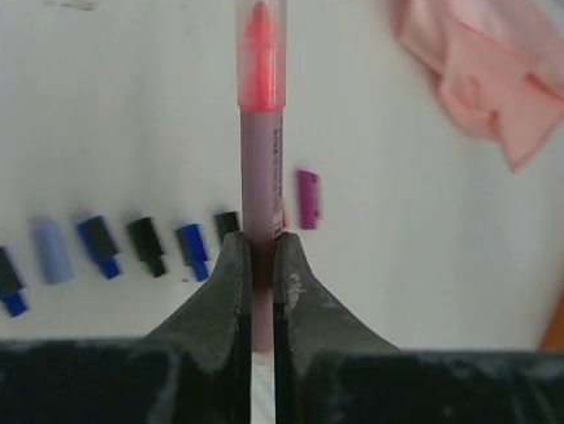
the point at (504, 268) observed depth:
50 cm.
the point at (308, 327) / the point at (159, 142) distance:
23 cm.
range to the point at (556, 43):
56 cm.
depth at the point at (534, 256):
54 cm.
